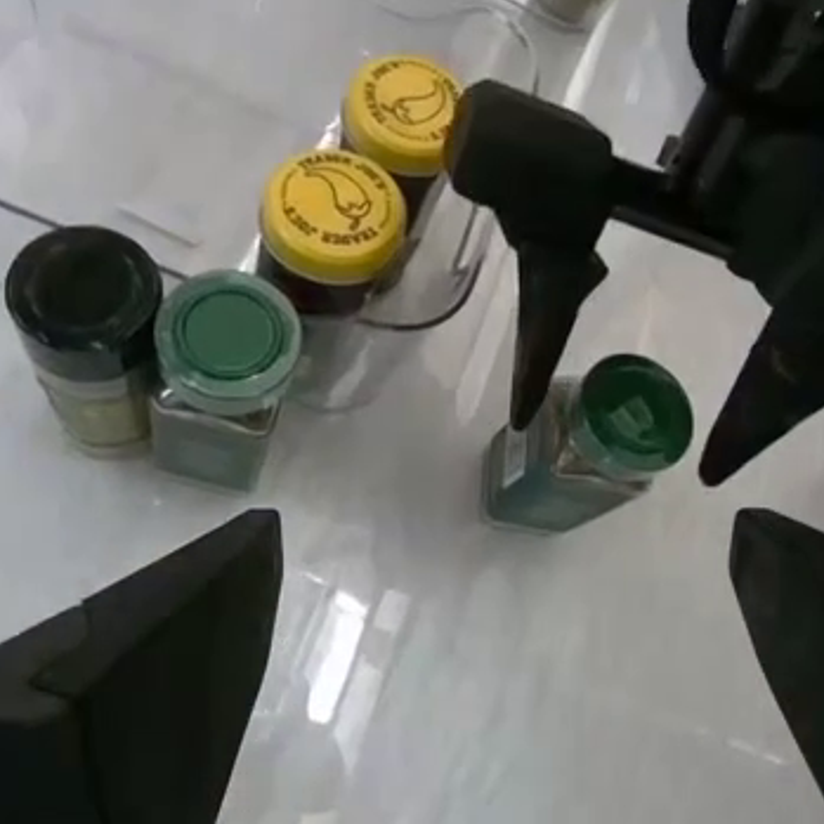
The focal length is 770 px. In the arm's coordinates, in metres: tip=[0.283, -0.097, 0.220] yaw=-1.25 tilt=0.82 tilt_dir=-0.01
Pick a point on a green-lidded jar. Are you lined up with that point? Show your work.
Green-lidded jar: at (567, 468)
Spot straight below the gripper: (280, 669)
Offset right in the picture: about 0.085 m
Offset up in the picture: about 0.065 m
Picture right, in the arm's axes = (cos(yaw), sin(yaw)) = (cos(-1.25), sin(-1.25)) = (0.315, -0.949)
Picture up, in the arm's axes = (-sin(yaw), cos(yaw)) = (0.949, 0.315)
Move = offset right * picture right + offset up * picture up = 0.085 * (0.315, -0.949) + 0.065 * (0.949, 0.315) = (0.088, -0.060) m
Goal = tip + move = (0.283, -0.097) + (0.088, -0.060) = (0.371, -0.157) m
Distance to move = sqrt(0.088^2 + (-0.060)^2) = 0.107 m
Lined up (within 0.02 m)? 0.107 >= 0.02, so no
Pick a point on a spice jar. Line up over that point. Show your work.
Spice jar: at (86, 279)
Spot straight below the gripper: (280, 669)
Offset right in the picture: about -0.082 m
Offset up in the picture: about 0.101 m
Picture right, in the arm's axes = (cos(yaw), sin(yaw)) = (cos(-1.25), sin(-1.25)) = (0.315, -0.949)
Picture up, in the arm's axes = (-sin(yaw), cos(yaw)) = (0.949, 0.315)
Move = offset right * picture right + offset up * picture up = -0.082 * (0.315, -0.949) + 0.101 * (0.949, 0.315) = (0.070, 0.110) m
Goal = tip + move = (0.283, -0.097) + (0.070, 0.110) = (0.353, 0.013) m
Distance to move = sqrt(0.070^2 + 0.110^2) = 0.130 m
Lined up before the move (within 0.02 m)? 0.130 >= 0.02, so no
